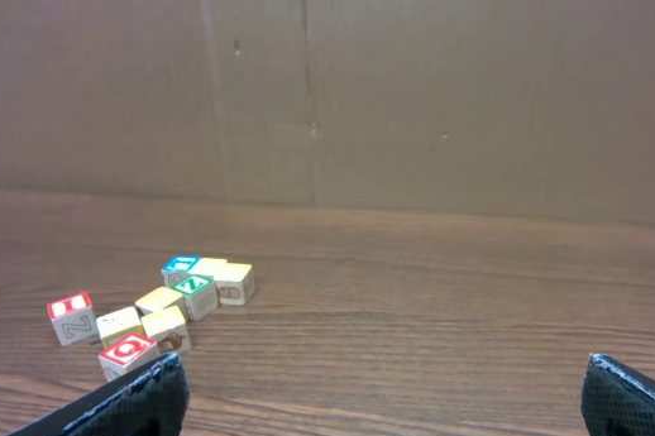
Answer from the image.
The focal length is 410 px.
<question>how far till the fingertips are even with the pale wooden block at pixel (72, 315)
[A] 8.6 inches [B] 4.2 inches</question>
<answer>A</answer>
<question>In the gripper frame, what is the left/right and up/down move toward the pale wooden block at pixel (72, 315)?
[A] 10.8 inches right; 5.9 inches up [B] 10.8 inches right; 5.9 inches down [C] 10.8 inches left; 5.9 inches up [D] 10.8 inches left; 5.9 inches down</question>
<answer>D</answer>
